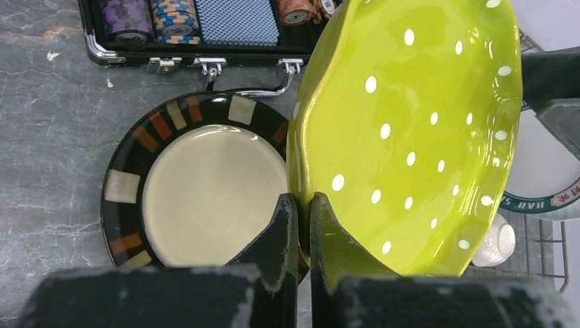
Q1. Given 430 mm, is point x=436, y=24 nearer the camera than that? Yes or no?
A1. yes

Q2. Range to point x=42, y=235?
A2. around 297 mm

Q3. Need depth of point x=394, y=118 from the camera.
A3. around 185 mm

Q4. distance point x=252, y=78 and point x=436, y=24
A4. around 262 mm

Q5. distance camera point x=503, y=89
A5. around 230 mm

